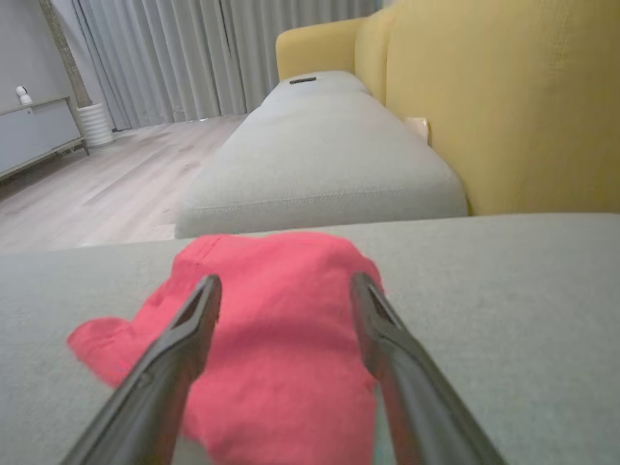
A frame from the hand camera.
Q1. what is distance of the surface at 149,201 to the camera
A1. 158 cm.

Q2. Guess how far the surface at 522,171 is from the lens.
A2. 51 cm.

Q3. Estimate the camera's range to the surface at 54,166.
A3. 254 cm.

Q4. What is the depth value of the surface at 524,439?
A4. 16 cm.

Q5. 4 cm — is the surface at 194,314 closer than that to the camera?
A5. No.

Q6. the surface at 62,213 vs the surface at 69,51, which is further away
A6. The surface at 69,51.

Q7. How far does the surface at 54,166 sit from the surface at 69,51?
A7. 111 cm.

Q8. I'm wondering how far the surface at 522,171 is from the surface at 62,213.
A8. 194 cm.

